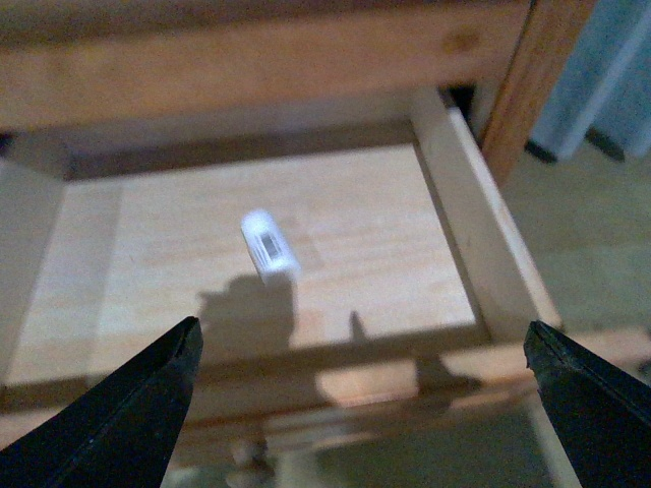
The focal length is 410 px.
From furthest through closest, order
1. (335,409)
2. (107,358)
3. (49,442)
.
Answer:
(107,358), (335,409), (49,442)

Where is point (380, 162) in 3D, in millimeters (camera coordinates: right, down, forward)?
(53, -83, 385)

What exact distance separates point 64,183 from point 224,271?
18.5 centimetres

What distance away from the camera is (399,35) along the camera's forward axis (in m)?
0.231

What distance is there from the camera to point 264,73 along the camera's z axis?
237 mm

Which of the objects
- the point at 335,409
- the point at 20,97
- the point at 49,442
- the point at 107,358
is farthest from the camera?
the point at 107,358

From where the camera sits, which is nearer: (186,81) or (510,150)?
(186,81)

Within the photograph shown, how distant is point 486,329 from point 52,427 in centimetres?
27.5

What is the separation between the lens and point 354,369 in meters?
0.171

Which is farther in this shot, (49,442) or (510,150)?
(510,150)

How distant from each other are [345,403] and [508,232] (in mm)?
154

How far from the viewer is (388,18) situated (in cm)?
22.2

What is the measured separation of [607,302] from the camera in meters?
0.614

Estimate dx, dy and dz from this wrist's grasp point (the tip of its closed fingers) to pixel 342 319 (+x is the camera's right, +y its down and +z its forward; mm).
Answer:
(4, 30, 197)

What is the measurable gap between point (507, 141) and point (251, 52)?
20.8cm

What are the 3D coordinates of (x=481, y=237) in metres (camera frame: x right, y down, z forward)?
(0.109, -0.009, 0.283)

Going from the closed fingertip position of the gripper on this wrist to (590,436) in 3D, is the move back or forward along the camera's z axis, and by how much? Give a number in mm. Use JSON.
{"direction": "back", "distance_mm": 21}

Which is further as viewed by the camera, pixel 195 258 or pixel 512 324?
pixel 195 258

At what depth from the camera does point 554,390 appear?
0.090 meters

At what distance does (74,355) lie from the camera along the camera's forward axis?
0.944ft

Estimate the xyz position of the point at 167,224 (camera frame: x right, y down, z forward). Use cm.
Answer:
(-13.7, -2.2, 35.1)

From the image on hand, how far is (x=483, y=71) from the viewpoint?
262mm

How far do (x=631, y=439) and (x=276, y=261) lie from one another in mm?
240

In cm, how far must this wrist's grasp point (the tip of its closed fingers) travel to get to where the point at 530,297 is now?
16.5

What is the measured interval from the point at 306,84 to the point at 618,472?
0.766ft

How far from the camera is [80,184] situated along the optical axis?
378 mm

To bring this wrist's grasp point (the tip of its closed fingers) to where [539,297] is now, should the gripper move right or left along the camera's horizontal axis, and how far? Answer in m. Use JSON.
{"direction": "right", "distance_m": 0.110}
